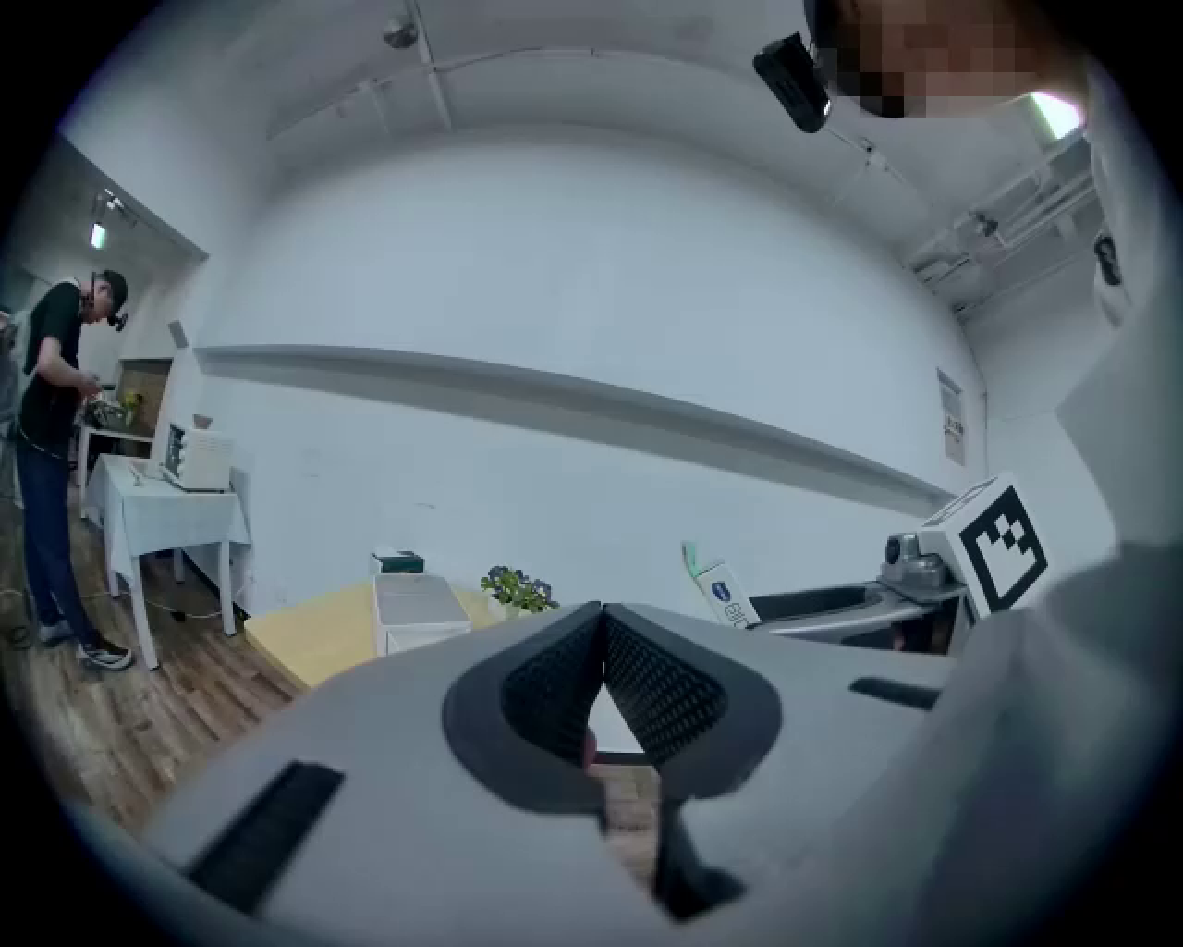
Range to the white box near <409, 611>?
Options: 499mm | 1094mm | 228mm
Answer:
499mm
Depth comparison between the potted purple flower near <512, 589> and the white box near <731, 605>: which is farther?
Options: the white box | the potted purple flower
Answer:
the potted purple flower
